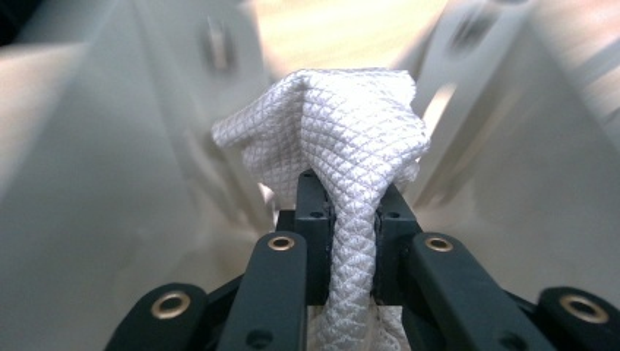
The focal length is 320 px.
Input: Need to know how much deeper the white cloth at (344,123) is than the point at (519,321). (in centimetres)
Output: About 4.0 centimetres.
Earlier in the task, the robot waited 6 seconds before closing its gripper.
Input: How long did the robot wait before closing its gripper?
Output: 6 seconds
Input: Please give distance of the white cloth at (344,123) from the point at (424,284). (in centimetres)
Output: About 4.8 centimetres.
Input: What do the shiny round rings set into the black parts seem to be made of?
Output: They seem to be made of brass-coloured metal.
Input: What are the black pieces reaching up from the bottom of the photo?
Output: the gripper's fingers
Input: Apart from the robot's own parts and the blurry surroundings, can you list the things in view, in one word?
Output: cloth
